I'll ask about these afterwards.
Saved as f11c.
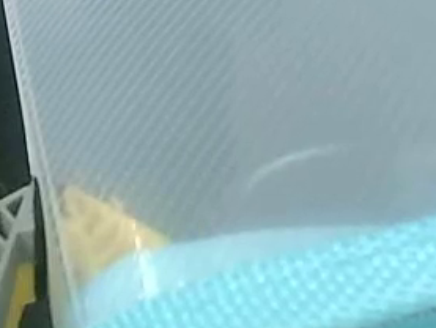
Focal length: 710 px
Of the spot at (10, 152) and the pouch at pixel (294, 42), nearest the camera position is the pouch at pixel (294, 42).
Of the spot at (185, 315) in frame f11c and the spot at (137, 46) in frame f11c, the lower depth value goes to the spot at (185, 315) in frame f11c.
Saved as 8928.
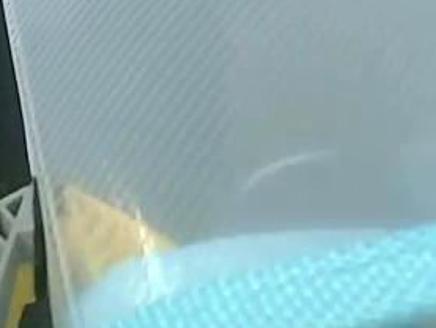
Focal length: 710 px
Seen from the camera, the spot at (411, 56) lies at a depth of 19 cm.
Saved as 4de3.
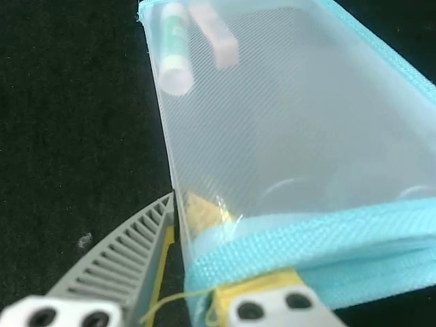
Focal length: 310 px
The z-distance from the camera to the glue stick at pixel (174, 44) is 24 cm.
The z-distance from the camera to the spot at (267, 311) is 7 cm.
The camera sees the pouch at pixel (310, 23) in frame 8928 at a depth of 20 cm.
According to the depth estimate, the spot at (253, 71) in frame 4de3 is 22 cm from the camera.
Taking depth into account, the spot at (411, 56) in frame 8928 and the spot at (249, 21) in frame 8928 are 4 cm apart.
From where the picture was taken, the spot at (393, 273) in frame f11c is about 10 cm away.
